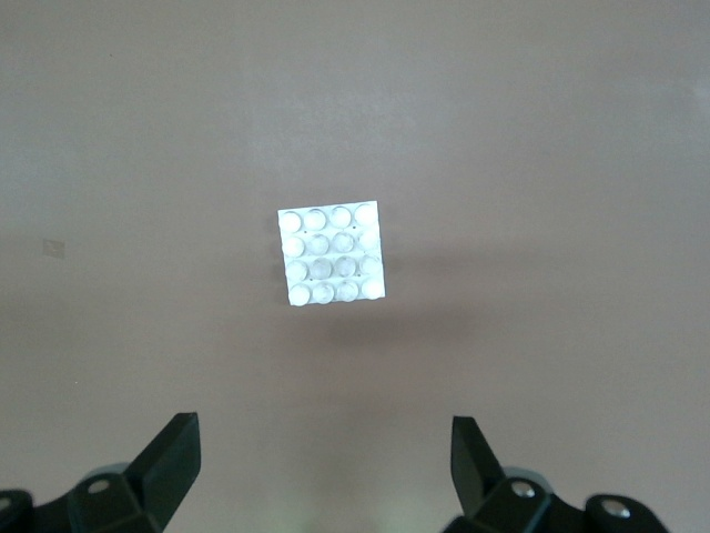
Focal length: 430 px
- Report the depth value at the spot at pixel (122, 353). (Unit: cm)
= 59.7
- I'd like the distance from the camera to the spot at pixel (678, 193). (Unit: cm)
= 54.3
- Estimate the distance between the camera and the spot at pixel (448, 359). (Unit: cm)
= 59.2
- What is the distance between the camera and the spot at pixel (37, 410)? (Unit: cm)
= 61.5
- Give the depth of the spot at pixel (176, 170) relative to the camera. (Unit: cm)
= 54.8
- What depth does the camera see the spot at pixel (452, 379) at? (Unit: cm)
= 59.8
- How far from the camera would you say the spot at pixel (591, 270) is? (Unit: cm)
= 56.5
